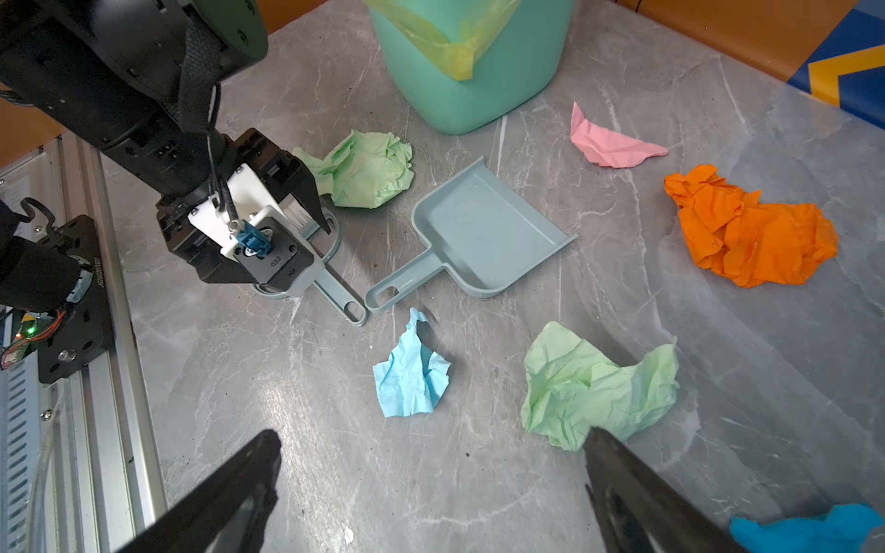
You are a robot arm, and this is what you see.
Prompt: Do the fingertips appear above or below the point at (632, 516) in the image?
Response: above

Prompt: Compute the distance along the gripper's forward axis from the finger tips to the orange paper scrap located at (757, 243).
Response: 16.7 cm

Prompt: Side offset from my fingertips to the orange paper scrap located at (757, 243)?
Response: right by 26.6 cm

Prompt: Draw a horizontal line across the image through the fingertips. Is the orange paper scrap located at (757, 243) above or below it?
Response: above

